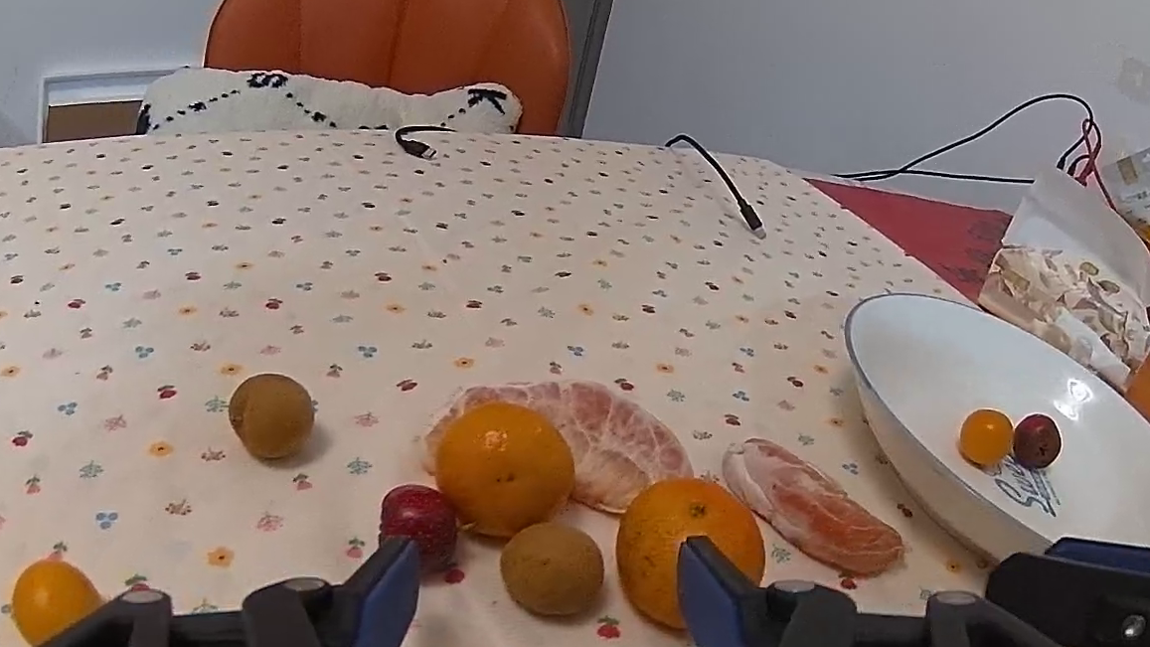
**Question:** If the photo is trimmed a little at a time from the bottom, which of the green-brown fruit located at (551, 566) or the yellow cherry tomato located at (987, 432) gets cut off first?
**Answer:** the green-brown fruit

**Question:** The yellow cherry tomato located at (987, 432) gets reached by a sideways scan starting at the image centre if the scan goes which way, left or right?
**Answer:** right

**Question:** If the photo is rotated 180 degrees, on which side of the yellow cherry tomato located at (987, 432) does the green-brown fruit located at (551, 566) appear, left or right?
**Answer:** right

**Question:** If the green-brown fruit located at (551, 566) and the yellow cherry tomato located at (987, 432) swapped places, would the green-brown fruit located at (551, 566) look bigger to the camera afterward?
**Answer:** no

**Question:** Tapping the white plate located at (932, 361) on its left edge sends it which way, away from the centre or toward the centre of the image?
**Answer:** away from the centre

